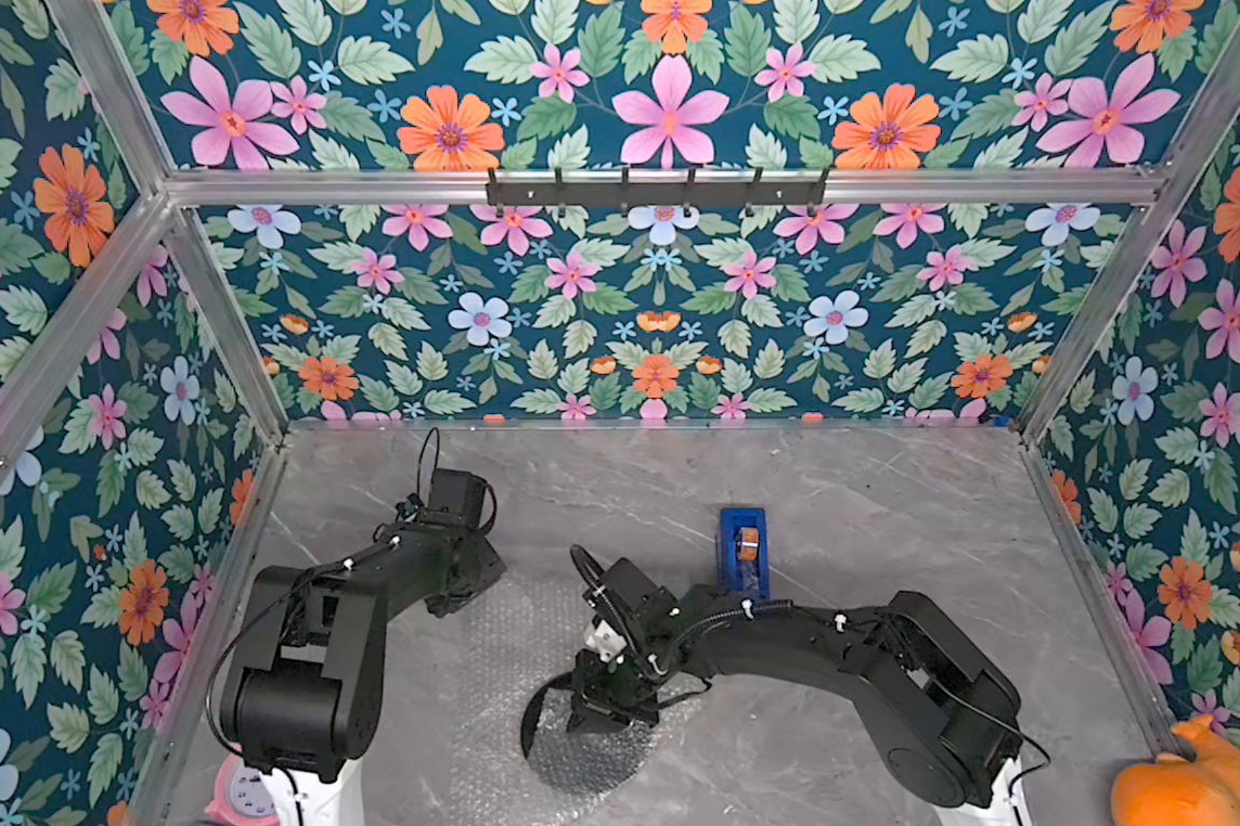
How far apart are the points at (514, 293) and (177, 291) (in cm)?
43.1
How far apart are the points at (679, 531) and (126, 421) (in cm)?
69.5
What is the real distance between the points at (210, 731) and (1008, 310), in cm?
116.6
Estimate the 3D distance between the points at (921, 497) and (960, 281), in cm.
30.2
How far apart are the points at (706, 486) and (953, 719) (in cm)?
63.2
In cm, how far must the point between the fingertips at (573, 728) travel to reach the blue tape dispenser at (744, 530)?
32.5
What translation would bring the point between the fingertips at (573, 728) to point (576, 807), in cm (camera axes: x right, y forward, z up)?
0.6, -7.8, -6.0
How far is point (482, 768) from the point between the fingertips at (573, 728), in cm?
11.0
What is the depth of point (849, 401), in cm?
123.6
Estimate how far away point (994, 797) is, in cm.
56.7
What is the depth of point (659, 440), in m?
1.218
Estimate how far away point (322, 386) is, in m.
1.210
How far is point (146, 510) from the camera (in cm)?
96.3
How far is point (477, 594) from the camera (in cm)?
94.8
